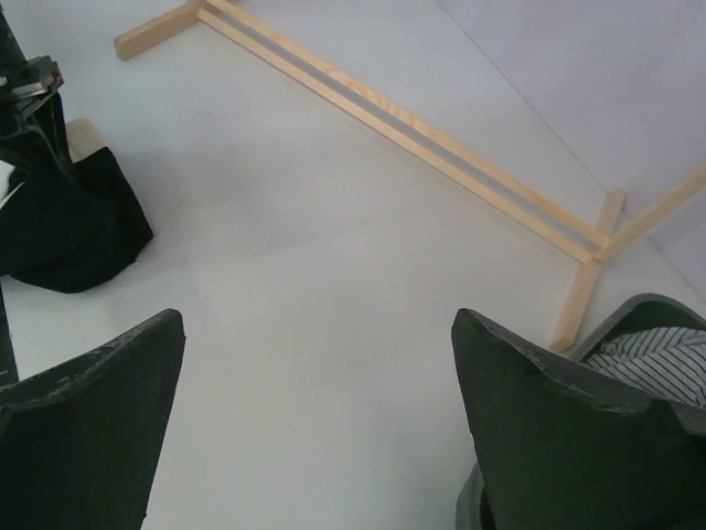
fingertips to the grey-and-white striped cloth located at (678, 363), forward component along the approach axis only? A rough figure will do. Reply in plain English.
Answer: In the pointing direction, the distance still to close between the jaws and the grey-and-white striped cloth is 0.09 m.
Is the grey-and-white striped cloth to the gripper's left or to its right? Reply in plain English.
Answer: To center on the grey-and-white striped cloth, the arm must translate right.
